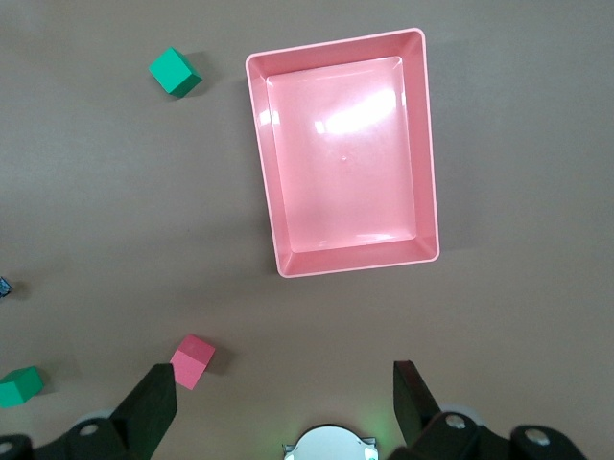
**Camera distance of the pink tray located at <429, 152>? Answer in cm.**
51.8

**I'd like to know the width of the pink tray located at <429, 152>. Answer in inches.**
9.7

